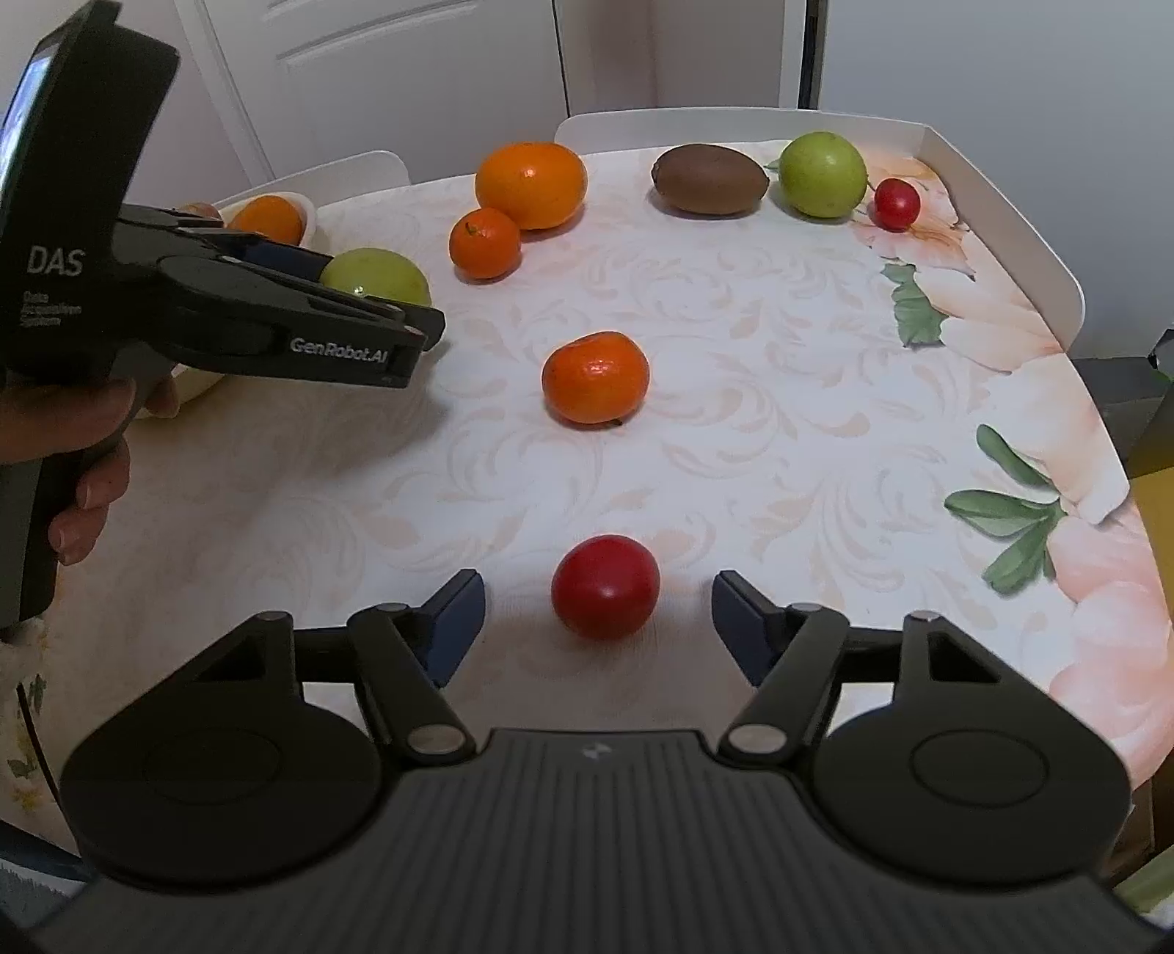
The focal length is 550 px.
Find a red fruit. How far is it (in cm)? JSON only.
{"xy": [605, 588], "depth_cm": 15.3}
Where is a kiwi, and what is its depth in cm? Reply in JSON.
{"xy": [703, 180], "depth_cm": 26.7}
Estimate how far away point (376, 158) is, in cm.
31.5
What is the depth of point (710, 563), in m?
0.18
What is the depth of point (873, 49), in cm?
30.3
